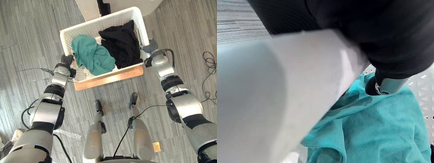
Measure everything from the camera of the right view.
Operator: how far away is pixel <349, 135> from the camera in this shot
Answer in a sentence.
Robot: Relative to the camera, pixel <349, 135> sits at a depth of 11.6 cm.
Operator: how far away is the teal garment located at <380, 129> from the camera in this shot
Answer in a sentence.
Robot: Relative to the camera, the teal garment located at <380, 129> sits at a depth of 11.9 cm.
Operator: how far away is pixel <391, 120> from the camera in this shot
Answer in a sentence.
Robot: Relative to the camera, pixel <391, 120> sits at a depth of 12.3 cm.
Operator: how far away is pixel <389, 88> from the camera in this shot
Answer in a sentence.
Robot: Relative to the camera, pixel <389, 88> sits at a depth of 10.3 cm.
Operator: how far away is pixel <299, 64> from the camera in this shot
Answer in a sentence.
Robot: Relative to the camera, pixel <299, 64> sits at a depth of 4.6 cm.
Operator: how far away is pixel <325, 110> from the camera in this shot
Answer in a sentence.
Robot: Relative to the camera, pixel <325, 110> sits at a depth of 6.2 cm.
